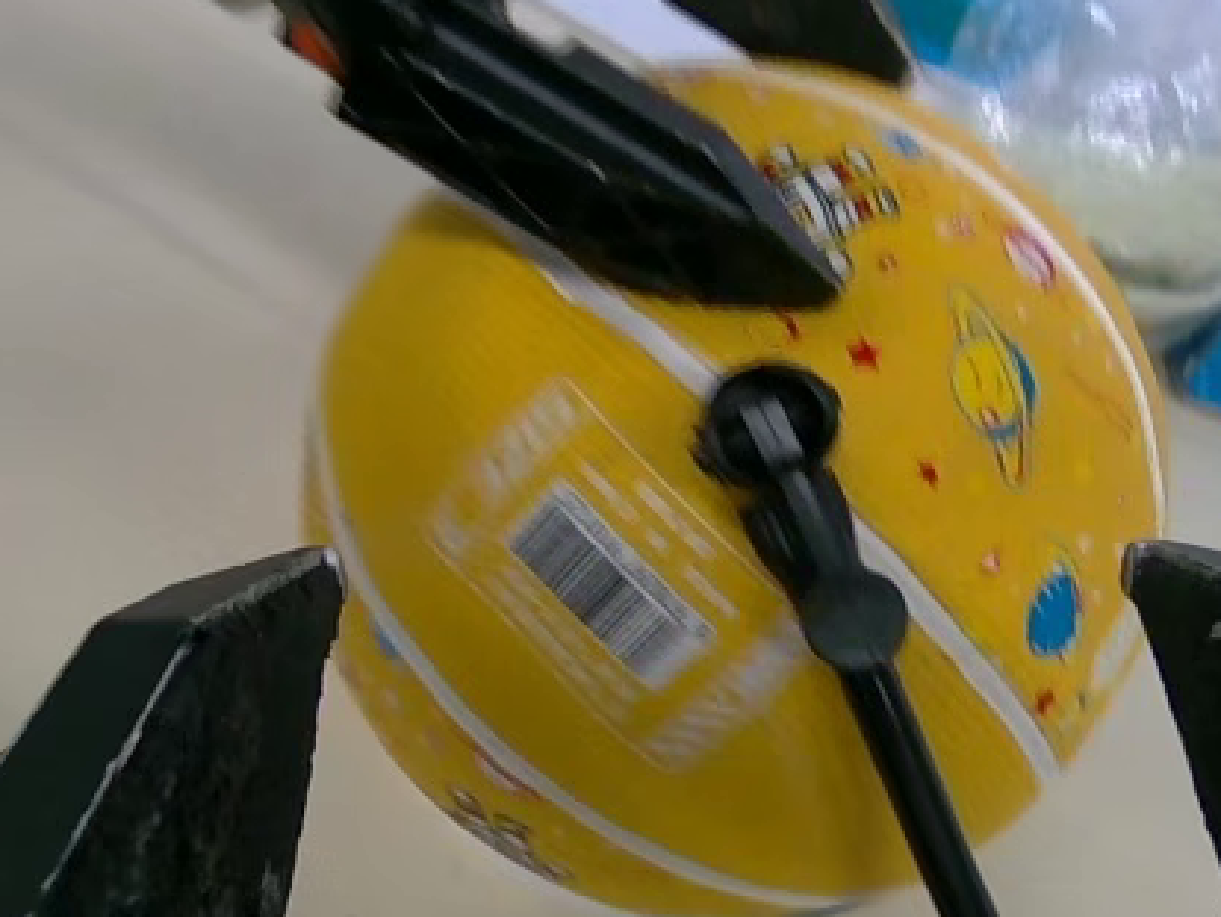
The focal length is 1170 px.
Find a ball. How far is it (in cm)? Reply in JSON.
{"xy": [573, 650], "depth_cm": 17.3}
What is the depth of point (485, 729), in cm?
18.4
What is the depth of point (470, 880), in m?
0.257
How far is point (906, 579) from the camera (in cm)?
16.8
